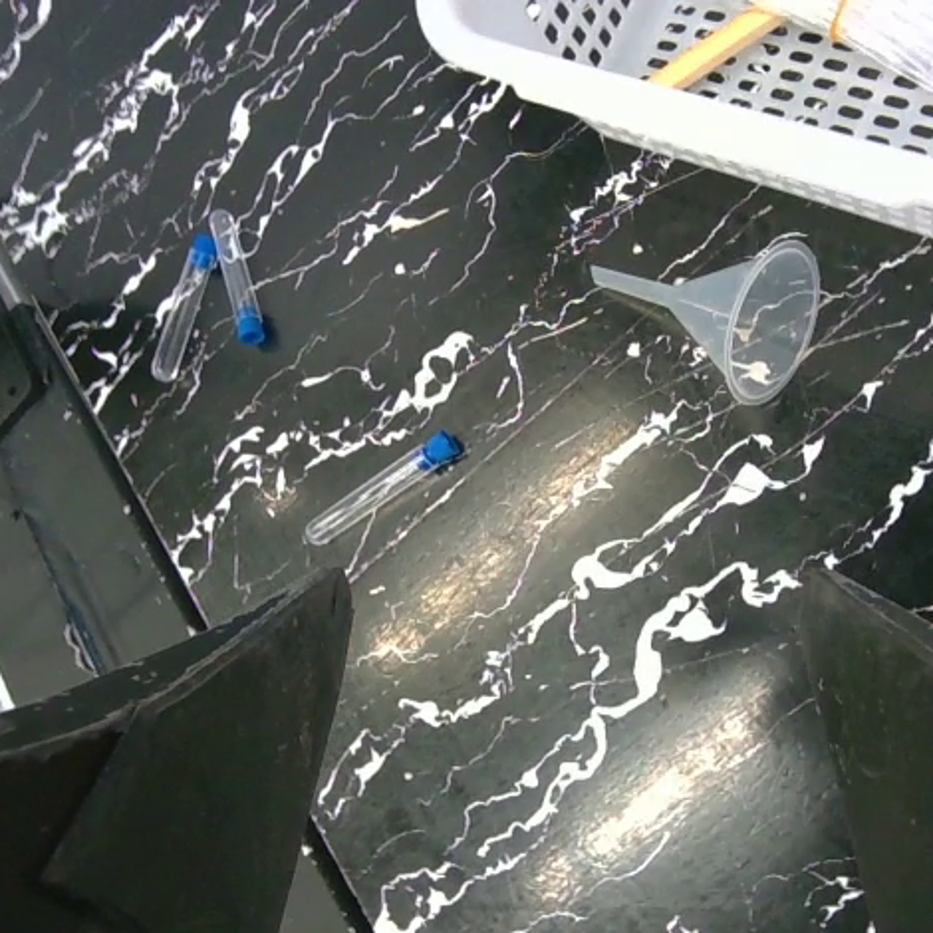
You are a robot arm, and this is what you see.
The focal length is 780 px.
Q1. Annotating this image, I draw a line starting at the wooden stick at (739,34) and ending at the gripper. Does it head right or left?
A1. left

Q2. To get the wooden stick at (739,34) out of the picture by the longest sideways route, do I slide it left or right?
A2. left

